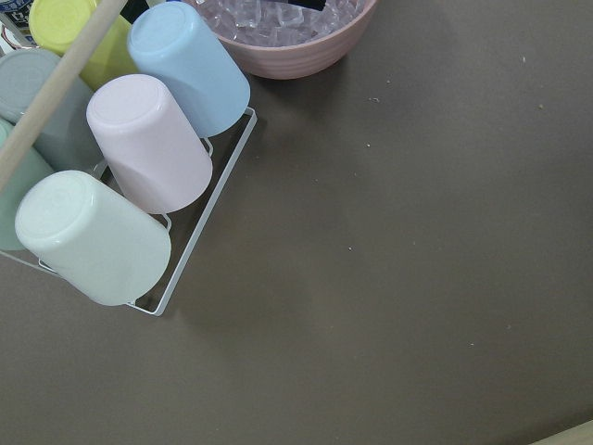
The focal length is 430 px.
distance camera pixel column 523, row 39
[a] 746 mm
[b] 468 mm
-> b
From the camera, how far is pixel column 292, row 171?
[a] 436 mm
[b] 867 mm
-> a
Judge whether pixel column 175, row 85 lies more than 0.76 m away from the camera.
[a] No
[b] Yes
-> a
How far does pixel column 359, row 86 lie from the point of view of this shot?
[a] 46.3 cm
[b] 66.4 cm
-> a
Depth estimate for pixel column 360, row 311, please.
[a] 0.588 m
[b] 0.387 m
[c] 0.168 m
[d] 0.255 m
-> b
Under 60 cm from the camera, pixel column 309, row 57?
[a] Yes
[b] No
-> a
